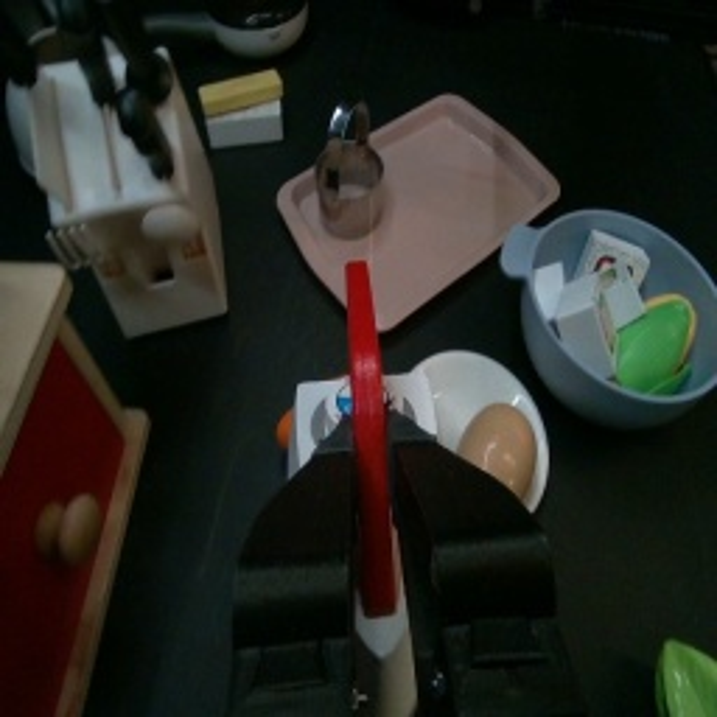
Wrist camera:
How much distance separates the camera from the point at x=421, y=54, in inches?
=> 20.0
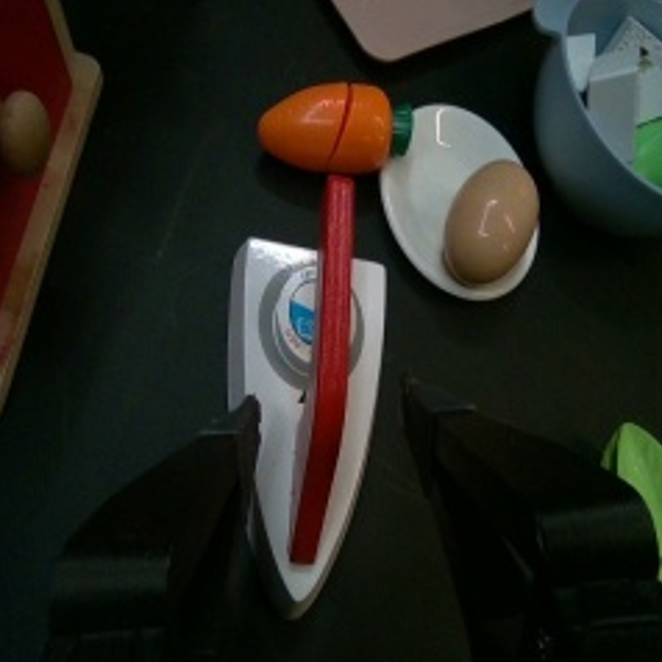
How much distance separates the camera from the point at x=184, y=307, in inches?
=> 7.8
